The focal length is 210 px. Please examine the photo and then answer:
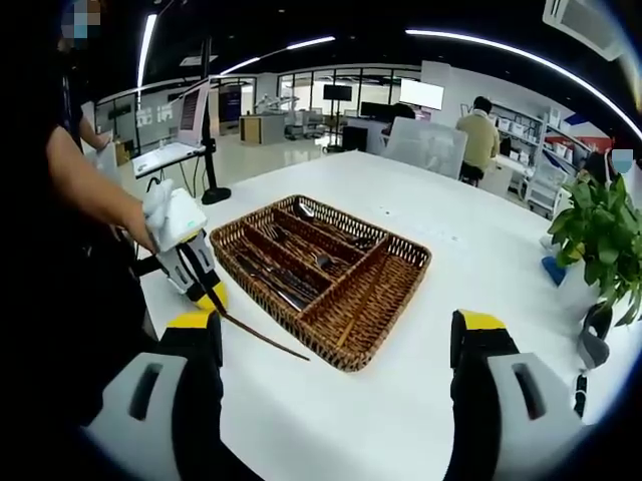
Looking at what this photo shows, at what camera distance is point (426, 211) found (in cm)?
60.6

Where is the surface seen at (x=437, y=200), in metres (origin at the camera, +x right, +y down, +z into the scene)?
(0.374, -0.079, 0.685)

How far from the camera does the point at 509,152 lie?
316.5 cm

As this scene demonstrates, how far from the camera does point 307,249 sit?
0.420 metres

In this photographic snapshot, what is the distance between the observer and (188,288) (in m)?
0.241

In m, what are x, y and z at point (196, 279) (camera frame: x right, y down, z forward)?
(-0.200, 0.082, 0.259)

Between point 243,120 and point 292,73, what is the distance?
7.617 ft

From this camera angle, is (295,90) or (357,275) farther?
(295,90)

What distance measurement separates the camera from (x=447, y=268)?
0.399 m

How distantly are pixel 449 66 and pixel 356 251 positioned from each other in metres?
5.442

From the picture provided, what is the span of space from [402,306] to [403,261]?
159mm

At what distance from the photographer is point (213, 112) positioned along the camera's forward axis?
4.825 m

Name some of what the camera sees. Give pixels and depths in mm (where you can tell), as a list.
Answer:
- brown wicker cutlery basket (401,287): 348 mm
- potted plant (602,230)
- seated person (479,135): 1667 mm
- brown utensil (269,343): 242 mm

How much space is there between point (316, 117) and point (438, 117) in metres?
3.200

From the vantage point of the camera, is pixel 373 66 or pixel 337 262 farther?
pixel 373 66

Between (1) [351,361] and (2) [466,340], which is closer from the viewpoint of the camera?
(2) [466,340]

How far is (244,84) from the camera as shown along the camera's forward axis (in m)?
5.127

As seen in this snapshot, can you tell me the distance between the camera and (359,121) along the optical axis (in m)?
4.222
